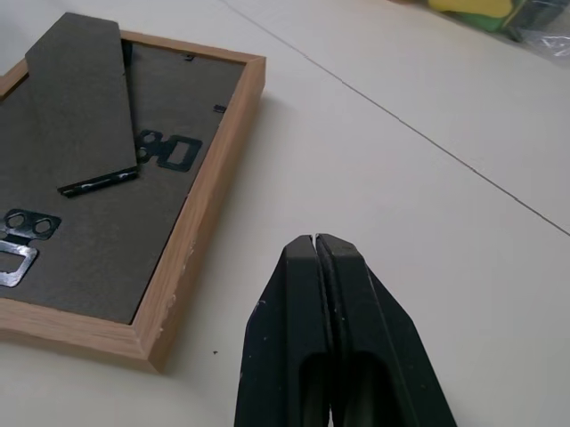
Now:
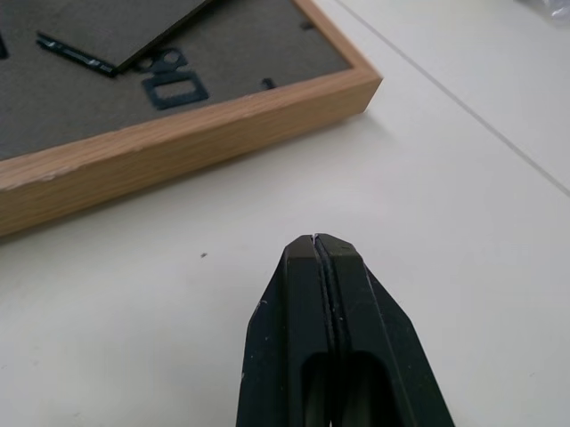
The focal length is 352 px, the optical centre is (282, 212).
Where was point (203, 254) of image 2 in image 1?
[215, 352]
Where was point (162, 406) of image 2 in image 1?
out of view
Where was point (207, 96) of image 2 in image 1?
moved
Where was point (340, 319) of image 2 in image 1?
on the gripper
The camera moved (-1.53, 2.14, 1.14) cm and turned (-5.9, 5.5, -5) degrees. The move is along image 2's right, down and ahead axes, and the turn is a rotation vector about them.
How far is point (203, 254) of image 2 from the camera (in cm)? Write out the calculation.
Match in image 1: (215, 352)
Lens distortion: small
Corrected for the turn = (215, 352) rotated by (5.9, -5.5, 5) degrees = (172, 307)
Parallax in y = 307 − 254 = 53 px
Pixels from centre = 307 − 212 = 95 px
Depth = (focal length × move down − pixels from centre × move ahead) ÷ parallax = (352 × 2.14 − 95 × 1.14) ÷ 53 = (753.28 − 108.3) ÷ 53 = 644.98 ÷ 53 = 12.2 cm
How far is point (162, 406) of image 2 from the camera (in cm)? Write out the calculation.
Match in image 1: out of view, so can't triangulate
Depth by eye ≈ 9.8 cm
